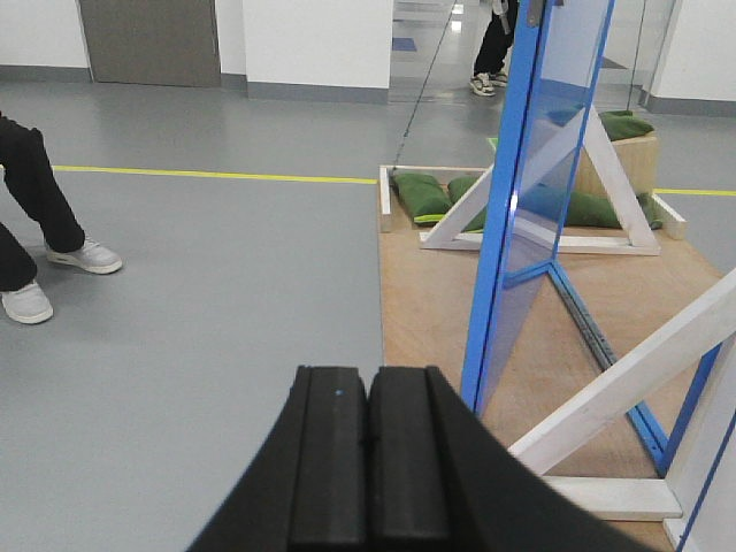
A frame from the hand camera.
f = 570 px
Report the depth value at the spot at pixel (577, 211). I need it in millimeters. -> It's roughly 2299 millimeters from the lens.
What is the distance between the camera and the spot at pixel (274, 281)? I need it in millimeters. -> About 1925 millimeters from the camera.
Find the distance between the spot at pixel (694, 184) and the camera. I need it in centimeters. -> Depth: 286.7 centimeters.
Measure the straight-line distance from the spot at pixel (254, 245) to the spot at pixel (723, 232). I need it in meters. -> About 1.926 meters apart.
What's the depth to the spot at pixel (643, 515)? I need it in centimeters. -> It's roughly 111.5 centimeters from the lens.
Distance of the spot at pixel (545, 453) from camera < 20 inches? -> no
